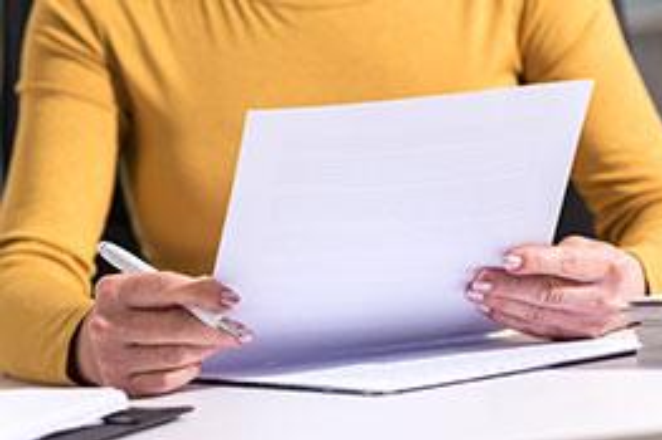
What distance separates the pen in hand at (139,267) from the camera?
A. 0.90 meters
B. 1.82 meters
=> B. 1.82 meters
